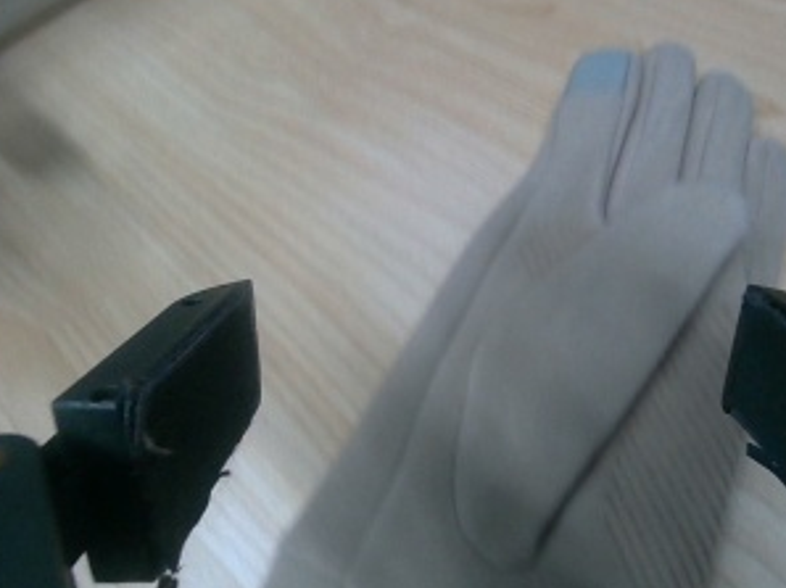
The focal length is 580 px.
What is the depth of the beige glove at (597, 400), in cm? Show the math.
Actual span ≈ 8.8 cm
Opposite edges: (435, 301), (727, 480)
Span in the image = √((727 − 435)² + (480 − 301)²) = 342 px
Distance = focal length × actual span ÷ span in the image = 580 × 8.8 ÷ 342 = 14.9 cm
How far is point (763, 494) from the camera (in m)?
0.13
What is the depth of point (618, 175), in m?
0.17
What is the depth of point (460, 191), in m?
0.19
